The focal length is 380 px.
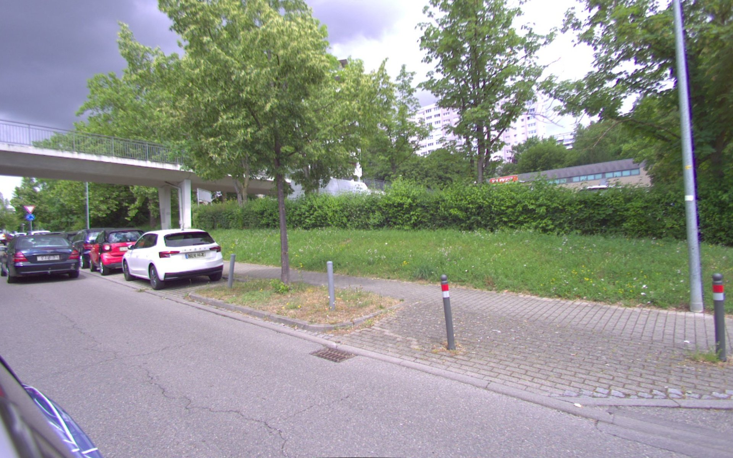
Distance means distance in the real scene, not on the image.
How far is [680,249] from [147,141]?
37.3 m

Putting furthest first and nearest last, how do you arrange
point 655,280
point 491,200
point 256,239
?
point 256,239
point 491,200
point 655,280

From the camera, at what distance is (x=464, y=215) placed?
39.2 feet

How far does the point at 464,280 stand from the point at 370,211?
21.6ft

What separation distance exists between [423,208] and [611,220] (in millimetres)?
5377

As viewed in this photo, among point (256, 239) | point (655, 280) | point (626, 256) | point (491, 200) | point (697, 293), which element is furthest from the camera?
point (256, 239)

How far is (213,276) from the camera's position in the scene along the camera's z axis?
10640 mm

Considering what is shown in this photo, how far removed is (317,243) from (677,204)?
10.1 metres

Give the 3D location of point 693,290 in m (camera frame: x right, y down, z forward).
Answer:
(5.20, 0.95, 5.95)

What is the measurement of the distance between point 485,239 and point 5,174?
27.0 m

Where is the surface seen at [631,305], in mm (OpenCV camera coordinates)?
(4206, 1175, 5915)

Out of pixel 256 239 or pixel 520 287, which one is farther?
pixel 256 239

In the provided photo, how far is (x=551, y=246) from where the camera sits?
8.67m

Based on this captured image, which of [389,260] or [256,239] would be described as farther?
[256,239]

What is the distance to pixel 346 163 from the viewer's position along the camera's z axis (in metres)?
8.29

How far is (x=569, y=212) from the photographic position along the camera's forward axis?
1015cm

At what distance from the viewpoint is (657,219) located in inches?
352

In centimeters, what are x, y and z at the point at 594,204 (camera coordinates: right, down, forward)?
(598, -58, 977)

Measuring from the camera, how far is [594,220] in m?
9.87

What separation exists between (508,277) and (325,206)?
9403 mm

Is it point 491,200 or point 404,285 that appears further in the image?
point 491,200

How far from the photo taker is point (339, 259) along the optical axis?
37.2 feet

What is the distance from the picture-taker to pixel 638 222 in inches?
360
